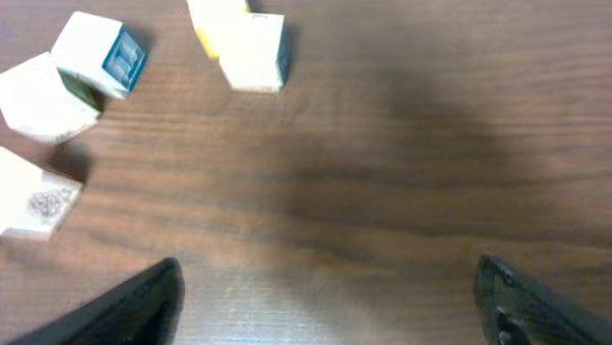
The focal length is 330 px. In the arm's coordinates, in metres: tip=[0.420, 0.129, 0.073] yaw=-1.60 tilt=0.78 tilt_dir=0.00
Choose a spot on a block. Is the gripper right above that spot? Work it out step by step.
Block: pixel (98, 50)
Going straight down, the gripper lands at: (326, 287)
Gap right in the image ≈ -0.125 m
Gap up in the image ≈ 0.119 m
Image right, in the arm's axes = (cos(yaw), sin(yaw)) = (cos(-1.60), sin(-1.60)) = (-0.029, -1.000)
Image up, in the arm's axes = (-sin(yaw), cos(yaw)) = (1.000, -0.029)
Move = gap right × image right + gap up × image up = -0.125 × (-0.029, -1.000) + 0.119 × (1.000, -0.029) = (0.123, 0.122) m
Goal = tip + move = (0.420, 0.129) + (0.123, 0.122) = (0.543, 0.251) m
Distance to move = √(0.123² + 0.122²) = 0.173 m
Lined up (within 0.02 m)? 0.173 ≥ 0.02, so no
